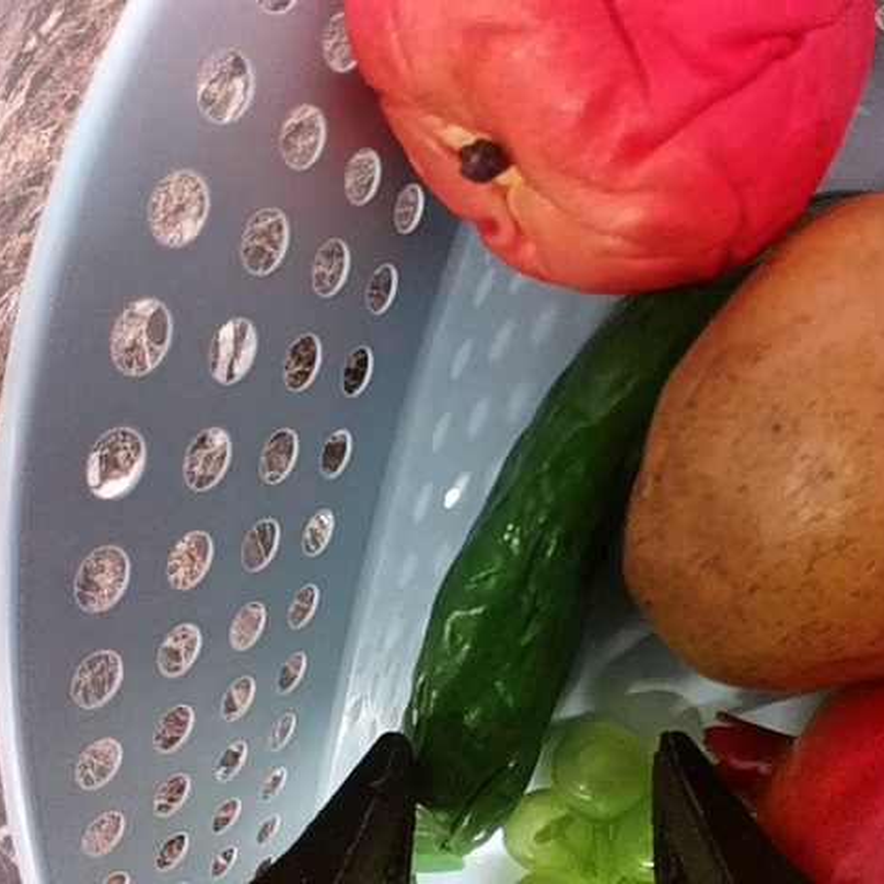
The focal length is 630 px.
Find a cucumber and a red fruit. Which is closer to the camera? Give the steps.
Cucumber: pixel (507, 617), depth: about 9.0 cm
Red fruit: pixel (627, 146), depth: about 6.2 cm
Depths: 6.2 < 9.0
Closer to the camera: red fruit
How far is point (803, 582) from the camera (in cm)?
6.7
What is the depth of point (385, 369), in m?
0.11
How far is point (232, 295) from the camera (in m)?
0.07
